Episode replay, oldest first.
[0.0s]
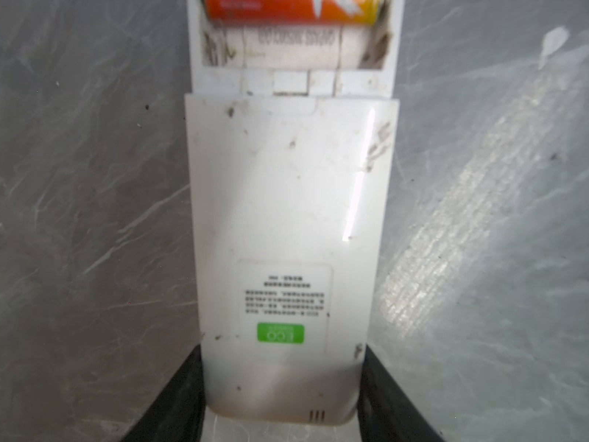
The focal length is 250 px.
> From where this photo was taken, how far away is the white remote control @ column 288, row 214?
6.8 cm
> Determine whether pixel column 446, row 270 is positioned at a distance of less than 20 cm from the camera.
Yes
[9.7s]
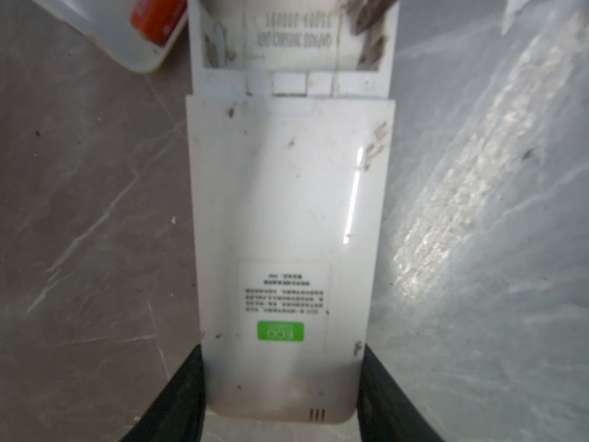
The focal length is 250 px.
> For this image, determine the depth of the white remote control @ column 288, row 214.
6.9 cm
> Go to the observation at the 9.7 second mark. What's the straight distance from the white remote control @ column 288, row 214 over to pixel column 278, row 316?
3.1 cm
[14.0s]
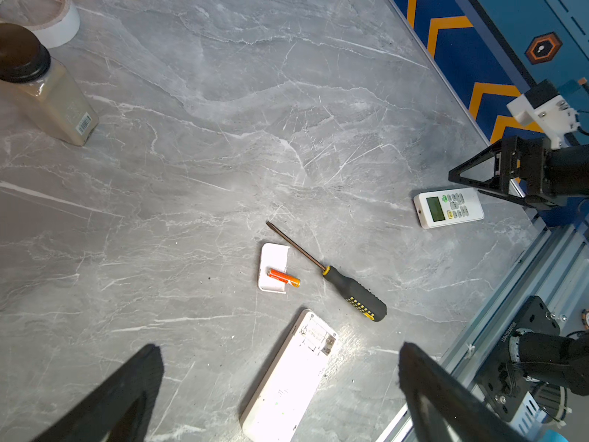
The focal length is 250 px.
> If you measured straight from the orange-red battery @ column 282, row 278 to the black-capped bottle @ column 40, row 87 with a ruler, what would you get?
29.1 cm
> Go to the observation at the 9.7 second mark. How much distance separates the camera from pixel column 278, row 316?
7.7 cm
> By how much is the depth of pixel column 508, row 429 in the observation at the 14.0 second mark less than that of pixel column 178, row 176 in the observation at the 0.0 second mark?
6.3 cm
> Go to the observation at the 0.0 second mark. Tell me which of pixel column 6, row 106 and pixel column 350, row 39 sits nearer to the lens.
Pixel column 350, row 39
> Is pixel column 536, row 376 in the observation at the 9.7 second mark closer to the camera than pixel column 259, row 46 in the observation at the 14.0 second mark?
Yes
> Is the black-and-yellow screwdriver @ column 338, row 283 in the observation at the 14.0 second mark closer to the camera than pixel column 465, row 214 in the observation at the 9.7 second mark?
No
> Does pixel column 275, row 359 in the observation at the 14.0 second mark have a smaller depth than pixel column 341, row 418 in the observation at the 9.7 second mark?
No
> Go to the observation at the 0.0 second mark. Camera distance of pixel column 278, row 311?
7.5 cm
